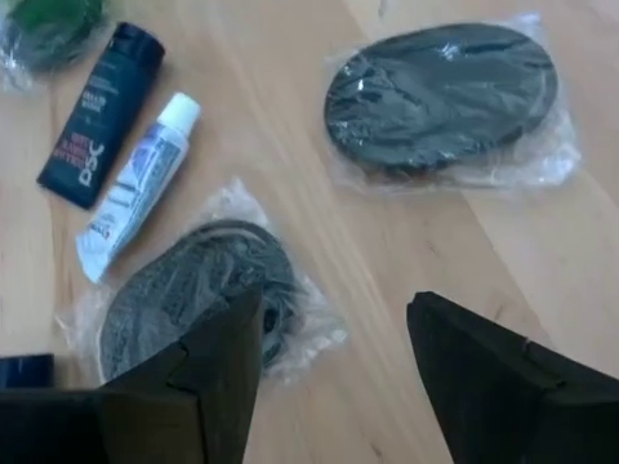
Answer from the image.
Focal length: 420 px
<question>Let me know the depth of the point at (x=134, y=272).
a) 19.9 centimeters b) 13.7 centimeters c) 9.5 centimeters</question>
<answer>a</answer>
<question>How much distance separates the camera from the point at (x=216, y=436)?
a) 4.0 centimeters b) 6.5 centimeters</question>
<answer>b</answer>
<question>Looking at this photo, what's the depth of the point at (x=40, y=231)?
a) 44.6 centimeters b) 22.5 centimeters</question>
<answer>b</answer>
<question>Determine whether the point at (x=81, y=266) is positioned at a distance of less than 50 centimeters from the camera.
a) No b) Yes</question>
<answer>b</answer>
